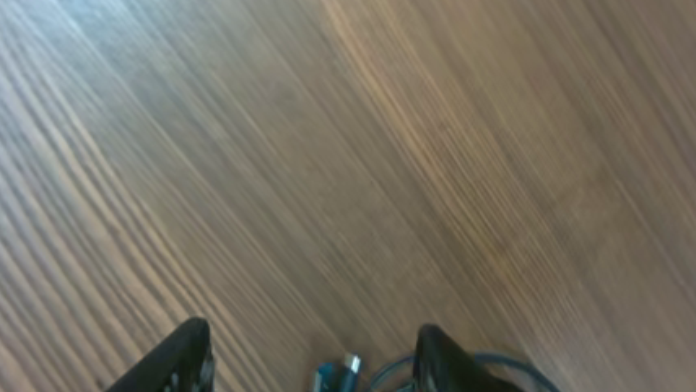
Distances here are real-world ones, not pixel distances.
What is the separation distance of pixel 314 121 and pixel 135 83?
0.285 feet

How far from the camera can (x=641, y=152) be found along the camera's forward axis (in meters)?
0.32

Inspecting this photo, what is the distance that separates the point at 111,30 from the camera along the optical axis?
0.23m

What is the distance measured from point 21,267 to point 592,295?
0.997 feet

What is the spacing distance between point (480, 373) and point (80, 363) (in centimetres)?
22.3

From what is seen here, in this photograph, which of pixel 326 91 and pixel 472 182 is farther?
pixel 472 182

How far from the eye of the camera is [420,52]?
0.28 m

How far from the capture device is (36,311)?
0.23m

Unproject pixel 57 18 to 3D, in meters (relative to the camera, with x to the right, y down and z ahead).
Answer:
(-0.131, -0.080, 0.225)

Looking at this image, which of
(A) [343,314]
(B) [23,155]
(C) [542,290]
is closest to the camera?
(B) [23,155]

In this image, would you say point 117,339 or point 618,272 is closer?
point 117,339

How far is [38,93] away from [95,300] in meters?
0.10

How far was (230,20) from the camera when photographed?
0.25m

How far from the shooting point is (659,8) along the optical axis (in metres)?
0.32

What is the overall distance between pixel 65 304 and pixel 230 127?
11.1 centimetres

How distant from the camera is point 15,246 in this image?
0.750 ft

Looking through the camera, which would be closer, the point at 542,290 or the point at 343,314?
the point at 343,314

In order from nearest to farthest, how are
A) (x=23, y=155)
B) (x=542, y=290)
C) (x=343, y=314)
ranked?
(x=23, y=155)
(x=343, y=314)
(x=542, y=290)

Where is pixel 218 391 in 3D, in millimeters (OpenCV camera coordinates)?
(-64, 95, 261)

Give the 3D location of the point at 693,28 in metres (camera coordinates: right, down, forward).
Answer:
(0.212, -0.103, 0.327)

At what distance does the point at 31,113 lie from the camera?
0.23 metres

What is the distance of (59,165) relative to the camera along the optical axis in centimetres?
23.1

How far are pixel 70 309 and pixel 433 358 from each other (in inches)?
8.29
